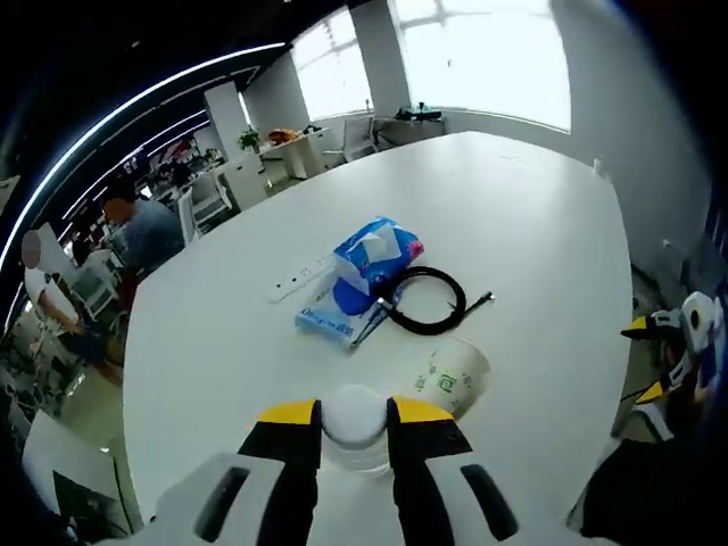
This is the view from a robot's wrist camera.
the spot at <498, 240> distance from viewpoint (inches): 17.5
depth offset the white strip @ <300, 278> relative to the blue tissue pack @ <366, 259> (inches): 4.3
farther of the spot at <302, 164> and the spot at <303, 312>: spot at <302, 164>
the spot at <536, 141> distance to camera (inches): 52.4
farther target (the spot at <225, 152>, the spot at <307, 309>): spot at <225, 152>
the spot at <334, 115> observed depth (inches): 124.2
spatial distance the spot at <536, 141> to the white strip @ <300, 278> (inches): 86.4
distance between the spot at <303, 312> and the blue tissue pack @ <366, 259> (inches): 5.0
